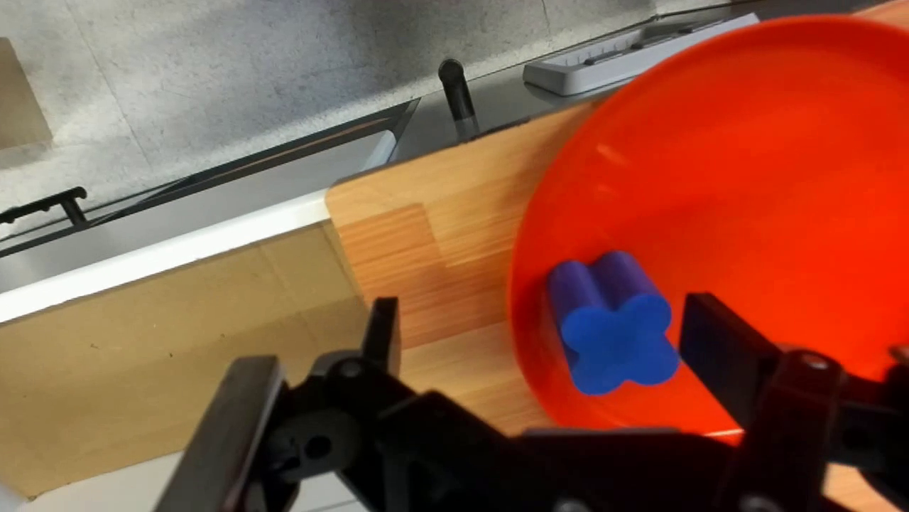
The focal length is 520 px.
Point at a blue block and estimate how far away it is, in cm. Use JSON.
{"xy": [613, 333], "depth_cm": 17.4}
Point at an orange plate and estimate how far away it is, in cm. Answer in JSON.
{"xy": [781, 213], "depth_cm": 19.4}
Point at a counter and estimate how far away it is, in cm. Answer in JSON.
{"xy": [455, 242], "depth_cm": 20.9}
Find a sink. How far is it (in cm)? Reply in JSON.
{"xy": [162, 257], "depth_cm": 22.8}
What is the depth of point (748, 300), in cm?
20.8
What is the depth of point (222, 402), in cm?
10.1
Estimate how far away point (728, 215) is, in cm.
19.6
